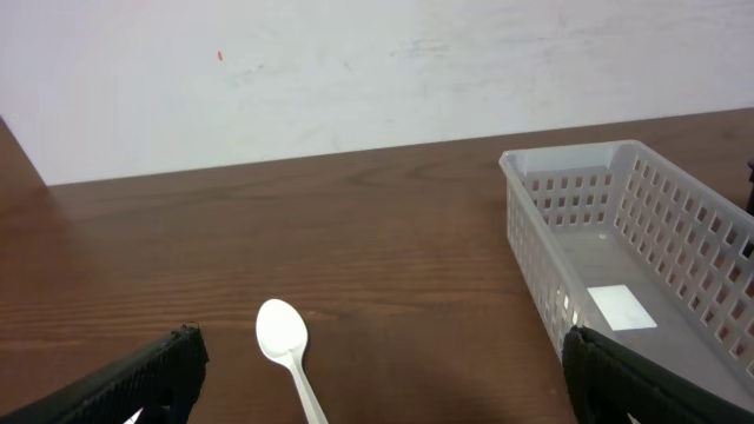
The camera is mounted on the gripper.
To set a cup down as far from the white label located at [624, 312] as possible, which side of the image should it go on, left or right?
left
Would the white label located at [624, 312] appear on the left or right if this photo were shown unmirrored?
right
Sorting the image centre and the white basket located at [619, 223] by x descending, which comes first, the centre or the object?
the object
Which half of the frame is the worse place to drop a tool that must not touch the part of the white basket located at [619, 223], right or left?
right
